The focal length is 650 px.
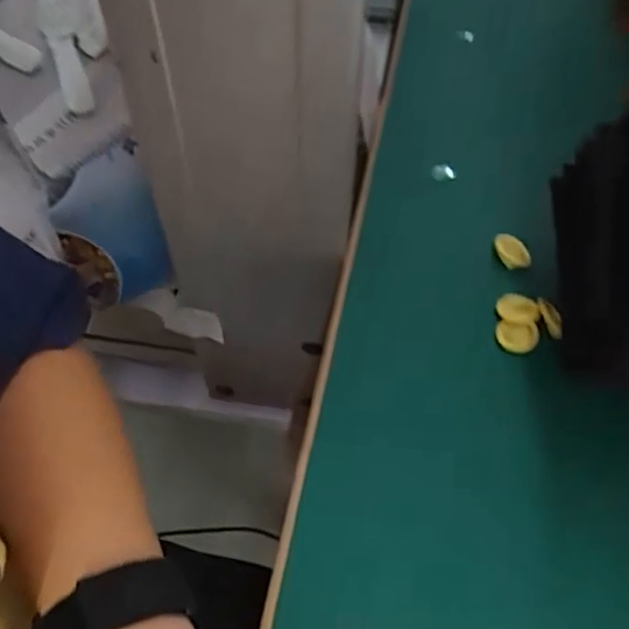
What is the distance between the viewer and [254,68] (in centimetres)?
34.9

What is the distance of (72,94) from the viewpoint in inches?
18.01

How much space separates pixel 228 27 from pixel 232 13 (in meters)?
0.02

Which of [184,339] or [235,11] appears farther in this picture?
[184,339]

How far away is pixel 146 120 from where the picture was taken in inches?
12.31

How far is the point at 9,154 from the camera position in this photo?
18.53 inches

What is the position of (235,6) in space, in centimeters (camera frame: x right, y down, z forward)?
(-3.6, -14.2, 29.8)

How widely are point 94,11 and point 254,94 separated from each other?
0.18m

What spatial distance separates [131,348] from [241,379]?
0.10 meters

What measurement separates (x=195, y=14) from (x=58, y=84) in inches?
6.86

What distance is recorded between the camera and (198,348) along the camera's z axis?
0.51m

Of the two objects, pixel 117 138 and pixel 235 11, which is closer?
pixel 235 11

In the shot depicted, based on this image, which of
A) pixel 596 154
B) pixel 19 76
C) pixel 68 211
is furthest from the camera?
pixel 19 76

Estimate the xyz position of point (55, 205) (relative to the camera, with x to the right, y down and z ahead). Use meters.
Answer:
(-0.145, -0.061, 0.356)

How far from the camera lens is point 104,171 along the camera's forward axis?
0.36 metres

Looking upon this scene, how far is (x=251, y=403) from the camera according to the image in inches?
20.33

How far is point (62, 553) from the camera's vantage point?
0.25 m

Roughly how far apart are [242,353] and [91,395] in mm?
207

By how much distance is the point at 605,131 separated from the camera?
10.89 inches

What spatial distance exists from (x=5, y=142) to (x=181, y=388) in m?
0.23

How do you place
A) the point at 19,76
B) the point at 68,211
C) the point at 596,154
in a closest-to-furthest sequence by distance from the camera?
1. the point at 596,154
2. the point at 68,211
3. the point at 19,76

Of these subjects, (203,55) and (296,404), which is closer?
(203,55)

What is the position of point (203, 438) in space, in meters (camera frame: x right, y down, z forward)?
(-0.113, 0.126, 0.650)
